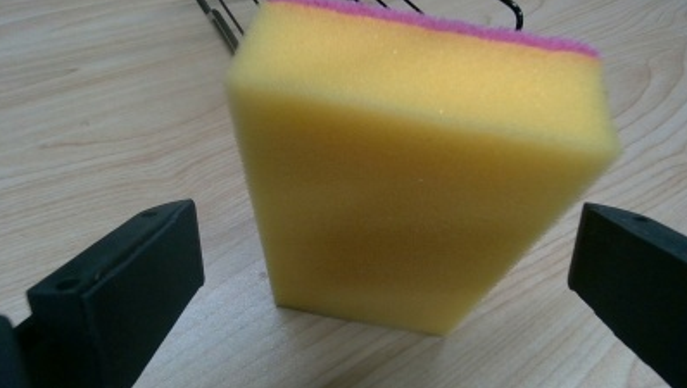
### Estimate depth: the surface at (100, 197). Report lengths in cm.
17.4 cm, roughly.

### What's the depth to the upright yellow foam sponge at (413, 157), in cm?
Somewhere near 7.1 cm.

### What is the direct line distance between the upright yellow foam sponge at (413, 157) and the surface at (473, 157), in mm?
Just about 11 mm.

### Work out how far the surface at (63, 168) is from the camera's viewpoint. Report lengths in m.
It's about 0.182 m away.

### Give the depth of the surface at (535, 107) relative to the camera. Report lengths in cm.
Its depth is about 6.7 cm.

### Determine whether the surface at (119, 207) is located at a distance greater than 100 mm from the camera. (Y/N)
Y.

